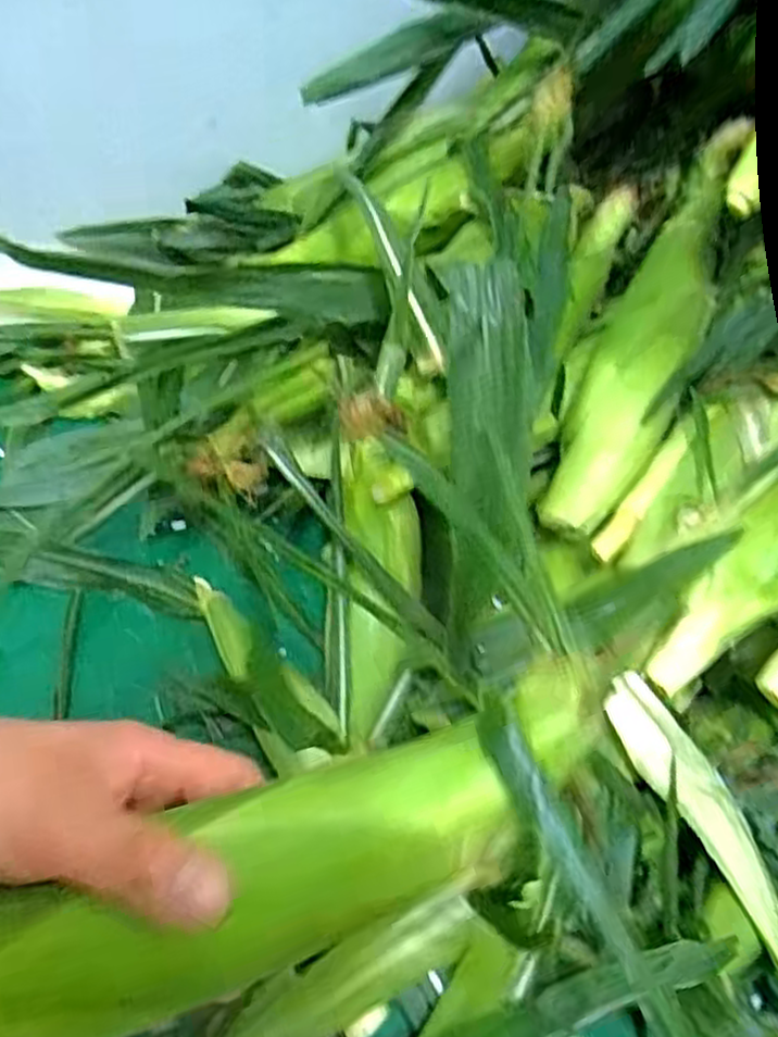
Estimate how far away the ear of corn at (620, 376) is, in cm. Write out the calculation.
Edge pixels: (712, 180), (574, 531)
Actual span ≈ 24.2 cm
Span in pixels = sqrt((712 - 574)^2 + (531 - 180)^2) = 377 px
Focal length ≈ 830 px
Distance from the camera = focal length * actual span / span in pixels = 830 * 24.2 / 377 = 53.3 cm
